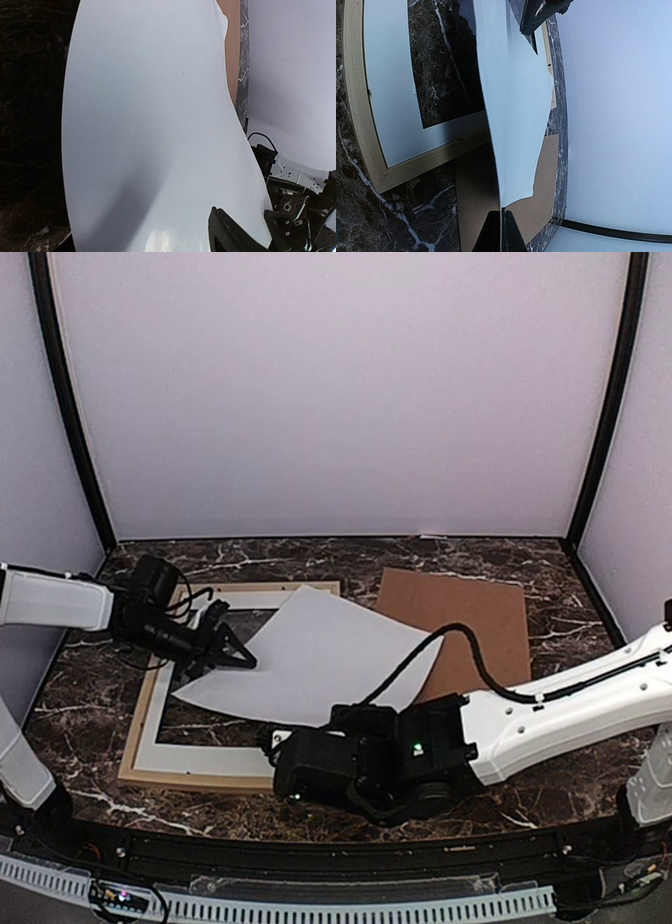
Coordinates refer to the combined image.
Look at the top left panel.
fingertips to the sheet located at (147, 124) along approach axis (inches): 2.7
